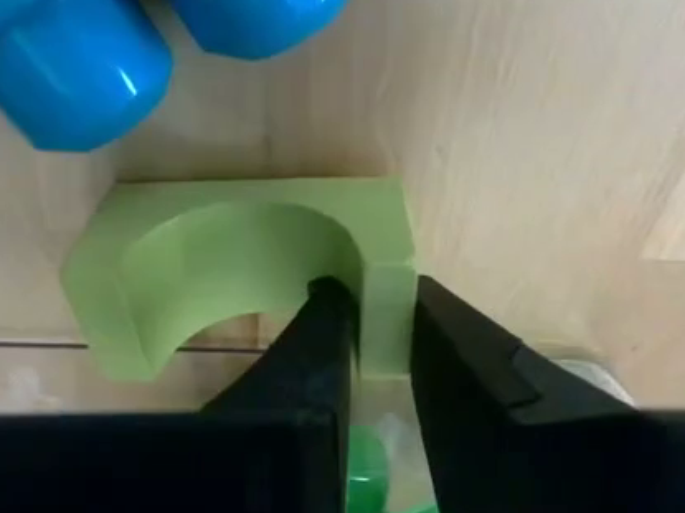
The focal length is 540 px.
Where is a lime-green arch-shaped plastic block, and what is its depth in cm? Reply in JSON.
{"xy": [240, 261], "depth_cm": 11.0}
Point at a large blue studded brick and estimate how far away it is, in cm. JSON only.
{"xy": [109, 7], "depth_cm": 6.9}
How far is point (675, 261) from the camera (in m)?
0.139
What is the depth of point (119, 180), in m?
0.112
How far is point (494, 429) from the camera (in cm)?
6.2
